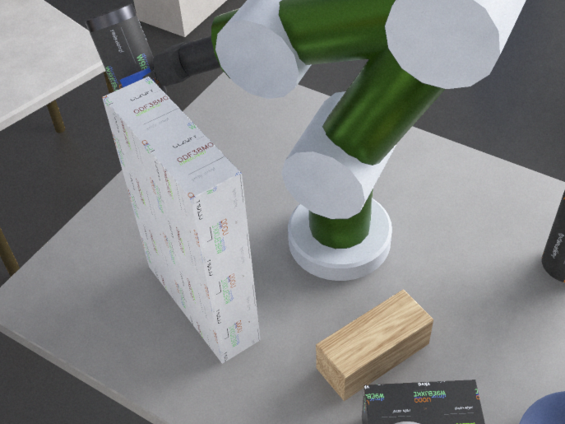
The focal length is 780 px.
Q: How much distance separates the camera from the block near (373, 344)?
a. 414 cm b. 43 cm c. 91 cm d. 195 cm
A: c
Q: Distance of the box near (431, 410) relative to the block near (373, 344)?
a. 23 cm b. 11 cm c. 16 cm d. 34 cm
A: b
Q: Camera distance of the box near (431, 410)?
a. 83 cm b. 46 cm
A: a
Q: Is the distance from the camera to the spot at (230, 124) smaller than the distance from the camera to the spot at (417, 332)?
a. Yes b. No
A: b
Q: How far away does the spot at (113, 15) sit from the point where this was shot?
a. 40 cm b. 63 cm c. 98 cm
A: c
Q: What depth would a depth sensor at the camera report for the spot at (255, 324)?
a. 185 cm b. 96 cm
A: b
Q: Camera-wise, the spot at (349, 72) or the spot at (558, 188), which is closer?
a. the spot at (349, 72) b. the spot at (558, 188)
A: b
